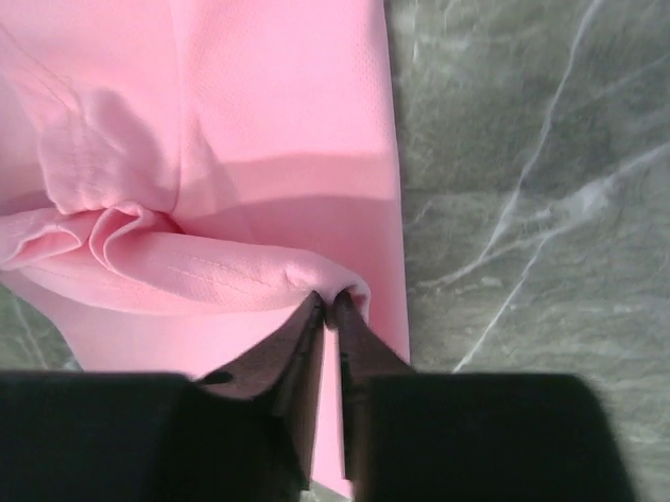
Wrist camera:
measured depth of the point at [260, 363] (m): 0.084
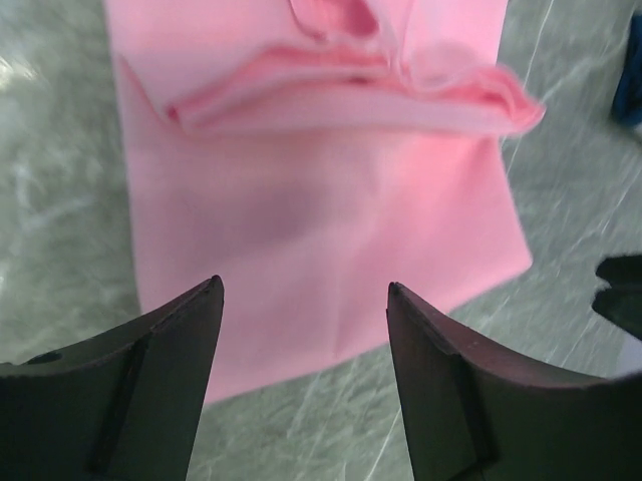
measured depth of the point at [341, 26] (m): 0.190
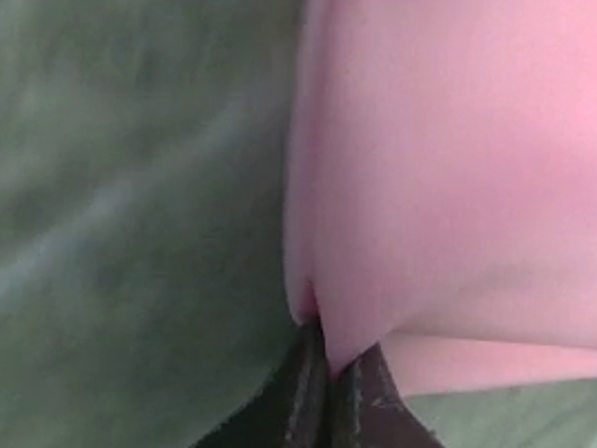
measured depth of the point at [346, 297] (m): 0.144
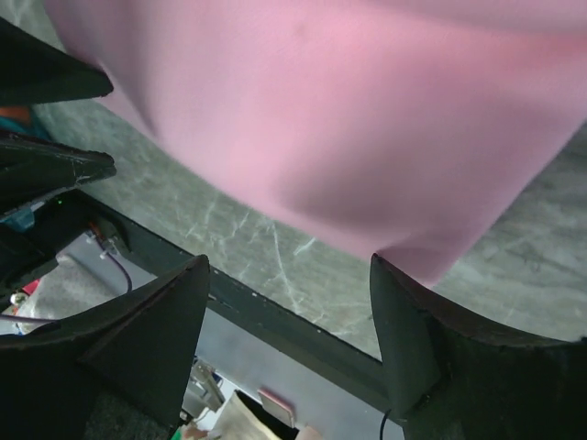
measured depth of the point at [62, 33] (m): 0.196
